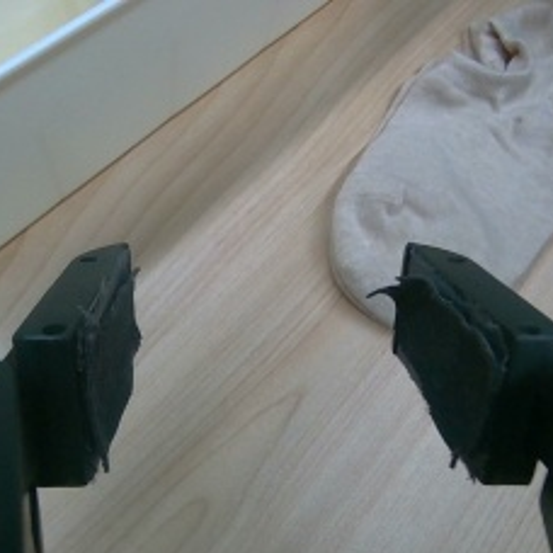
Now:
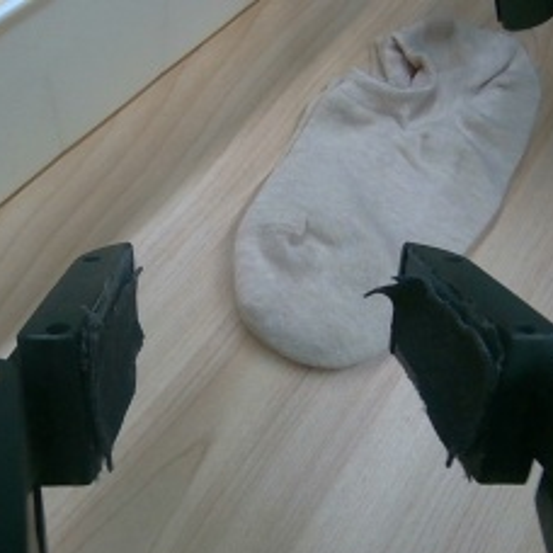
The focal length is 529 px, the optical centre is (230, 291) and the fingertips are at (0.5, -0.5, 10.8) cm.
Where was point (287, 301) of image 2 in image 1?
[381, 266]
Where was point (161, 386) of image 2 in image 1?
[259, 339]
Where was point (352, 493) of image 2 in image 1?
[437, 451]
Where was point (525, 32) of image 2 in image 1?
out of view
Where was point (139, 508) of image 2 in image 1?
[237, 448]
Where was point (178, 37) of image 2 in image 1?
[283, 14]
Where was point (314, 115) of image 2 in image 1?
[409, 95]
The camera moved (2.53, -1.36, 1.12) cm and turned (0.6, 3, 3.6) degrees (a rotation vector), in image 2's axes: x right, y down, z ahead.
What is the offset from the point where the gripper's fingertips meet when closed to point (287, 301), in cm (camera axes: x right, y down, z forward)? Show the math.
In image 1: (381, 266)
Lens distortion: small
Without the rotation = (381, 266) rotated by (-0.6, -3, -3.6) degrees = (350, 263)
Shift in x = 350 - 287 = 63 px
Pixels from centre = 350 - 230 = 120 px
Depth = (focal length * move right - pixels from centre * move ahead) / shift = (529 * 2.53 - 120 * 1.12) / 63 = (1338.37 - 134.4) / 63 = 1203.97 / 63 = 19.1 cm
Right of the camera = (x - centre x) * depth / focal length = (287 - 230) * 19.1 / 529 = 2.1 cm
Down from the camera = (y - centre y) * depth / focal length = (301 - 291) * 19.1 / 529 = 0.4 cm
Offset = (right, down, depth) - fingertips = (2.1, 0.4, 19.1) - (0.5, -0.5, 10.8) = (1.6, 0.9, 8.3) cm
Between the fingers? no
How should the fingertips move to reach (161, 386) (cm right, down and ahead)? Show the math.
In image 1: (259, 339)
Lens distortion: small
Without the rotation = (259, 339) rotated by (-0.6, -3, -3.6) degrees = (234, 343)
Shift in x = 234 - 161 = 73 px
Pixels from centre = 234 - 230 = 4 px
Depth = (focal length * move right - pixels from centre * move ahead) / shift = (529 * 2.53 - 4 * 1.12) / 73 = (1338.37 - 4.48) / 73 = 1333.89 / 73 = 18.3 cm
Right of the camera = (x - centre x) * depth / focal length = (161 - 230) * 18.3 / 529 = -2.4 cm
Down from the camera = (y - centre y) * depth / focal length = (386 - 291) * 18.3 / 529 = 3.3 cm
Offset = (right, down, depth) - fingertips = (-2.4, 3.3, 18.3) - (0.5, -0.5, 10.8) = (-2.9, 3.8, 7.5) cm
Between the fingers? no
